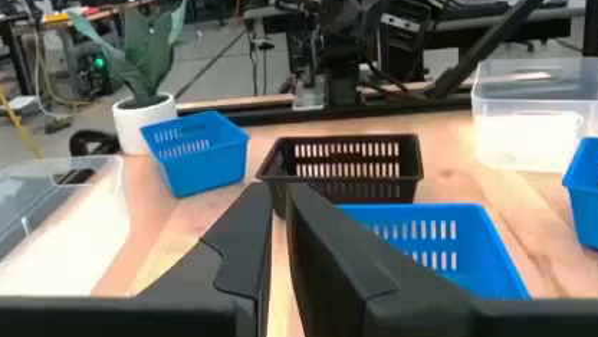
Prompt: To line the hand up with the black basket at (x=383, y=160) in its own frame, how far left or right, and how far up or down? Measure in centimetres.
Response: right: 15.4, down: 15.4

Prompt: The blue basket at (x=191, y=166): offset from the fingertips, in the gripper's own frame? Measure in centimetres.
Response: left: 5.8, down: 17.1, forward: 39.4

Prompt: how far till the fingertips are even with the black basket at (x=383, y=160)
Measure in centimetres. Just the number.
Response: 37.2

